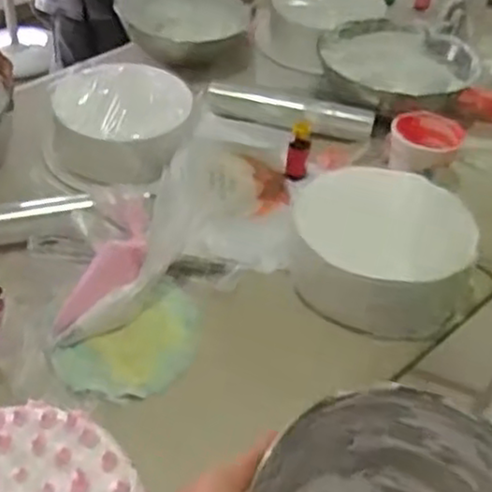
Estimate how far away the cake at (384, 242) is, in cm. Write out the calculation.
Edge pixels: (289, 253), (478, 253)
Real size ~ 22.0 cm
Size in the image = 478 - 289 = 189 px
Focal length ~ 700 px
Distance from the camera = focal length * real size / size in the image = 700 * 22.0 / 189 = 81.5 cm
